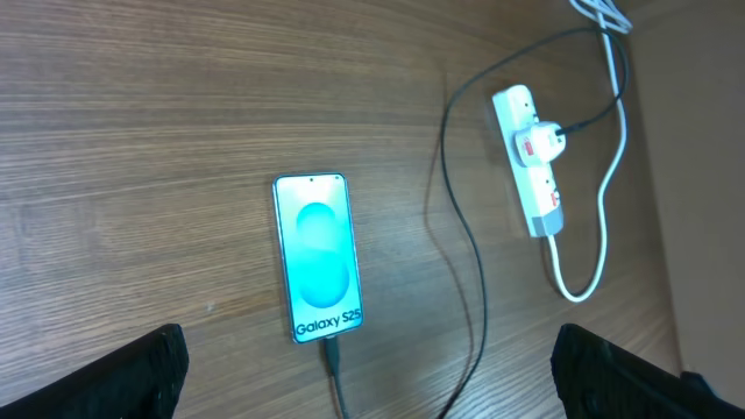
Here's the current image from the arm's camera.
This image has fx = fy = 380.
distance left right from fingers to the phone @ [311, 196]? left by 2.2in
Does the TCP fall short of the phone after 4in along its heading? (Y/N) Y
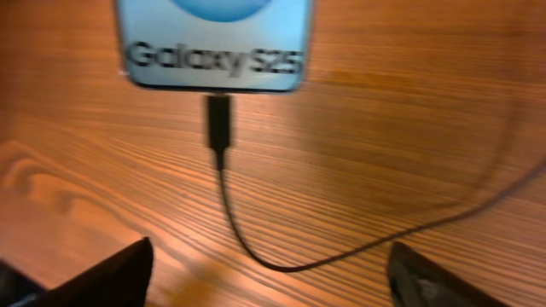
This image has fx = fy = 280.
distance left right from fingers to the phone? left by 0.9in
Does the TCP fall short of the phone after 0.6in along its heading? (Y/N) Y
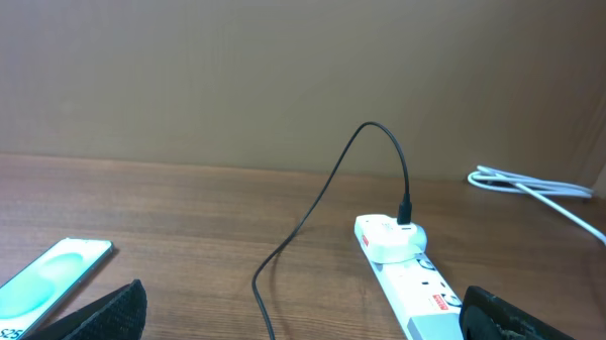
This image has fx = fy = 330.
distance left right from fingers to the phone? left by 10.4in
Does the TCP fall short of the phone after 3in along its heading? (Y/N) Y
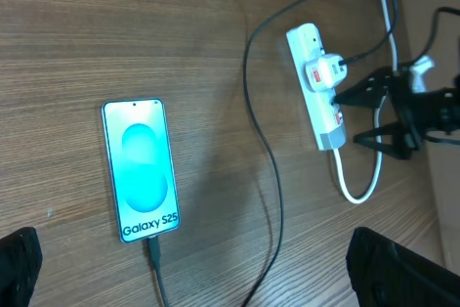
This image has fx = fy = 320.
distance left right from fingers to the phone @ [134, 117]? left by 2.6in
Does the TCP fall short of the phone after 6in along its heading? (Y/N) Y
